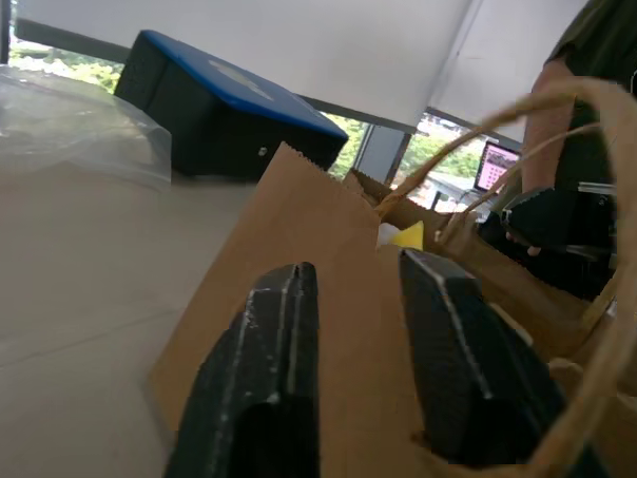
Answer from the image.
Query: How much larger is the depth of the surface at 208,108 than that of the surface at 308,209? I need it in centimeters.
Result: 30.9 centimeters.
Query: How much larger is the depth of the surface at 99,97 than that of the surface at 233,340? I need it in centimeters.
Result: 34.4 centimeters.
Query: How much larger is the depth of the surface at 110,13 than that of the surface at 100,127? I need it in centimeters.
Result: 25.0 centimeters.
